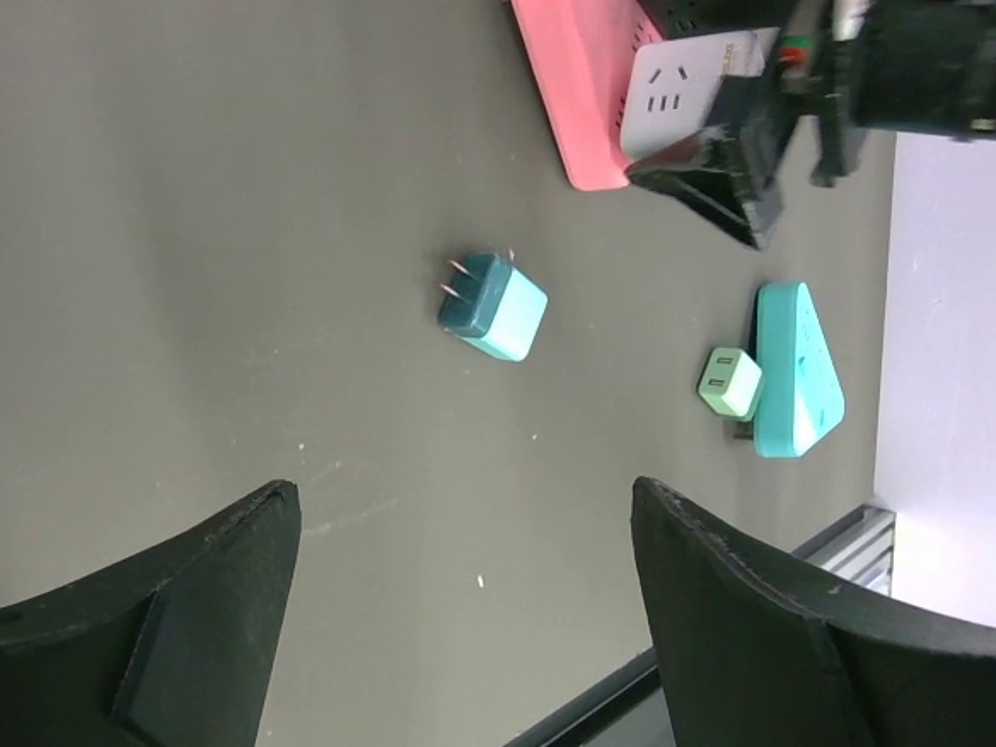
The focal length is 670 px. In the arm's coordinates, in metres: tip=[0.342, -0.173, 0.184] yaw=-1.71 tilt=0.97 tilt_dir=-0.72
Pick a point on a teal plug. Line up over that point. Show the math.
Teal plug: at (493, 307)
Going straight down, the gripper lands at: (220, 423)
Gap right in the picture ≈ 0.127 m
Gap up in the picture ≈ 0.049 m
Picture right, in the arm's axes = (cos(yaw), sin(yaw)) = (cos(-1.71), sin(-1.71)) = (-0.139, -0.990)
Picture up, in the arm's axes = (-sin(yaw), cos(yaw)) = (0.990, -0.139)
Move = gap right · picture right + gap up · picture up = 0.127 · (-0.139, -0.990) + 0.049 · (0.990, -0.139) = (0.031, -0.133) m
Target = tip + move = (0.342, -0.173) + (0.031, -0.133) = (0.373, -0.306) m
Distance to move = √(0.031² + (-0.133)²) = 0.137 m
Already lined up (within 0.02 m)? 0.137 ≥ 0.02, so no
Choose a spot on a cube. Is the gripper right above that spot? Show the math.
Cube: at (729, 387)
Going straight down, the gripper lands at: (220, 423)
Gap right in the picture ≈ 0.353 m
Gap up in the picture ≈ -0.003 m
Picture right, in the arm's axes = (cos(yaw), sin(yaw)) = (cos(-1.71), sin(-1.71)) = (-0.139, -0.990)
Picture up, in the arm's axes = (-sin(yaw), cos(yaw)) = (0.990, -0.139)
Move = gap right · picture right + gap up · picture up = 0.353 · (-0.139, -0.990) + (-0.003) · (0.990, -0.139) = (-0.052, -0.349) m
Target = tip + move = (0.342, -0.173) + (-0.052, -0.349) = (0.290, -0.522) m
Distance to move = √((-0.052)² + (-0.349)²) = 0.353 m
Lined up (within 0.02 m)? 0.353 ≥ 0.02, so no
